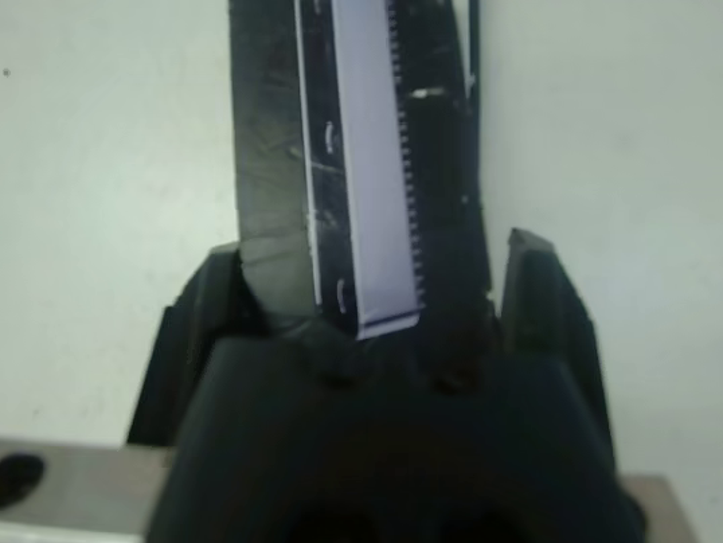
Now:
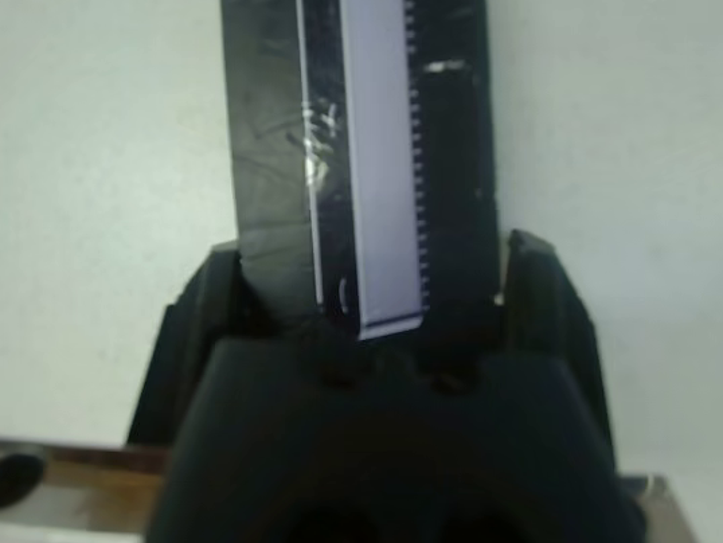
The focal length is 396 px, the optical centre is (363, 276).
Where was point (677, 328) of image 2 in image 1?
[621, 172]
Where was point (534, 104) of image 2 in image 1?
[517, 9]
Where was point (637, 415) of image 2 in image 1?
[587, 238]
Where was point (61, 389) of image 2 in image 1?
[141, 180]
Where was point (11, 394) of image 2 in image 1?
[101, 182]
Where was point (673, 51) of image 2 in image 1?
out of view
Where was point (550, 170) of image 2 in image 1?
[526, 53]
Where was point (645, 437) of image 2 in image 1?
[593, 256]
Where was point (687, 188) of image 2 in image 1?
[629, 73]
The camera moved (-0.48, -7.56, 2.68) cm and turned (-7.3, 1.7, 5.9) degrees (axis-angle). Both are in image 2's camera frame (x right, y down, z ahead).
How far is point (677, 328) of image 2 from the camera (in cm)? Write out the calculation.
In image 1: (621, 172)
Lens distortion: small
With the camera's turn undone = (621, 172) rotated by (7.3, -1.7, -5.9) degrees = (601, 92)
Parallax in y = 92 - 328 = -236 px
Pixels from centre = 92 - 276 = -184 px
Depth = (focal length * move down - pixels from centre * move ahead) / parallax = (396 * (-7.56) - (-184) * 2.68) / (-236) = (-2993.76 - (-493.12)) / (-236) = -2500.64 / (-236) = 10.6 cm
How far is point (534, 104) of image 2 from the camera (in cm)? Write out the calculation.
In image 1: (517, 9)
Lens distortion: small
With the camera's turn undone = (517, 9) rotated by (7.3, -1.7, -5.9) degrees = (486, -84)
Parallax in y = -84 - 104 = -188 px
Pixels from centre = -84 - 276 = -360 px
Depth = (focal length * move down - pixels from centre * move ahead) / parallax = (396 * (-7.56) - (-360) * 2.68) / (-188) = (-2993.76 - (-964.8)) / (-188) = -2028.96 / (-188) = 10.8 cm
